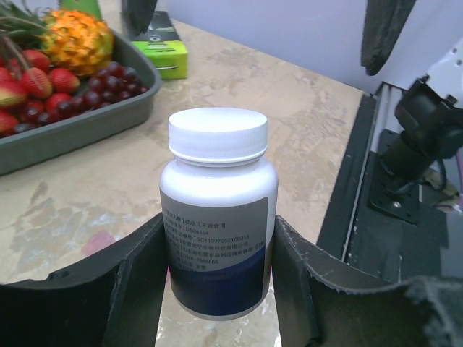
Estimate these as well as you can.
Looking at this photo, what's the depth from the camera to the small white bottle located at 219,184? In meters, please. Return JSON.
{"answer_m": 0.099}
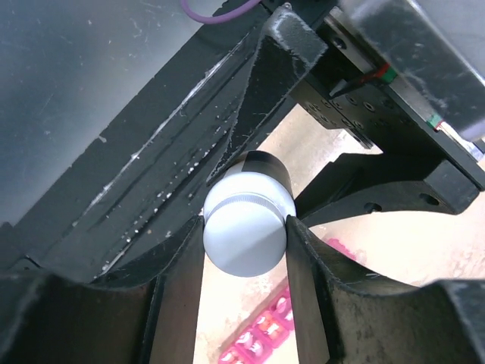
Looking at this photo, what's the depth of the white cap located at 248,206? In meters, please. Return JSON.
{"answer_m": 0.131}
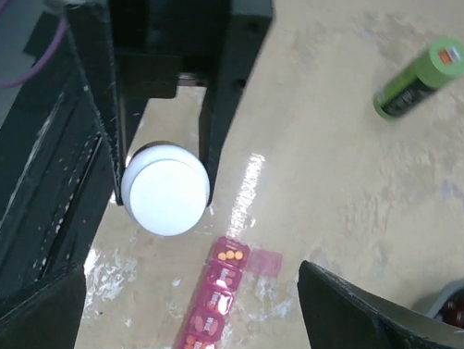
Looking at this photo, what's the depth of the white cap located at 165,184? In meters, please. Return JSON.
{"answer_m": 0.180}
